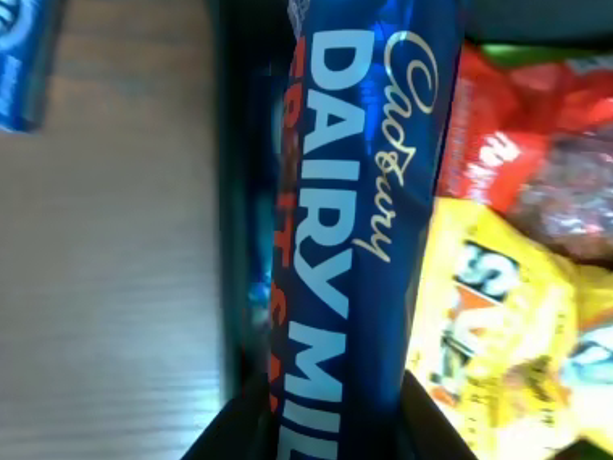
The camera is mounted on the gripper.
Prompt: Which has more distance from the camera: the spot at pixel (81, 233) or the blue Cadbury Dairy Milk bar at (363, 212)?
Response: the spot at pixel (81, 233)

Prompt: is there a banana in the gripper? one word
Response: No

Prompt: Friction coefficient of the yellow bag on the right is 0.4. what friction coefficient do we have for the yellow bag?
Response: The yellow bag's friction coefficient is 0.4.

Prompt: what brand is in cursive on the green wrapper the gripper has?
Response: Wrapper's blue, and it says Cadbury

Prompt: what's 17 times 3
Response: It's 51

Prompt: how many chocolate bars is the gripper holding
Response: The gripper is holding one chocolate bar.

